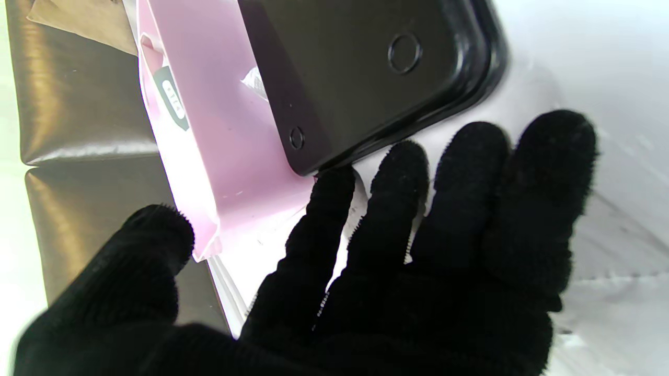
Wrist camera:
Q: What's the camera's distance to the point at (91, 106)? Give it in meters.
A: ~0.454 m.
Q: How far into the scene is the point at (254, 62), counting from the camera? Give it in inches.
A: ~7.1 in.
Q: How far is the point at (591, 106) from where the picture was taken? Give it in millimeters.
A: ~74 mm.
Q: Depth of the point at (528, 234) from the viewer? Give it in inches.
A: ~3.3 in.
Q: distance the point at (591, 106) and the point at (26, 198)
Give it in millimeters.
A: ~548 mm.
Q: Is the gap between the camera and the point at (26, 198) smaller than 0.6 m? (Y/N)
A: Y.
